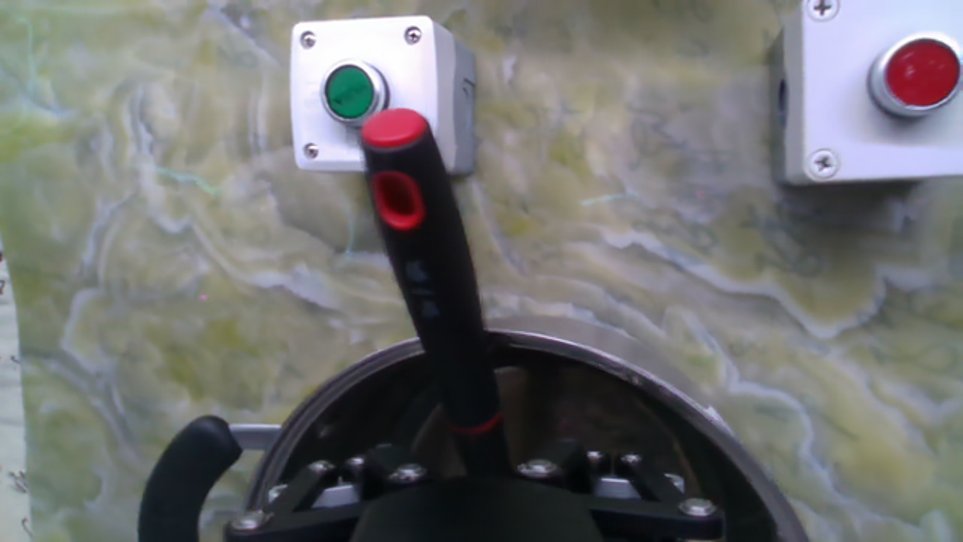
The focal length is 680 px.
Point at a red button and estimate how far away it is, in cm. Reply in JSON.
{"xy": [924, 62], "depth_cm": 24.3}
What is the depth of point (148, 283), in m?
0.439
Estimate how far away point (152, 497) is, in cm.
30.0
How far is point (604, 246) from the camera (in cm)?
37.1
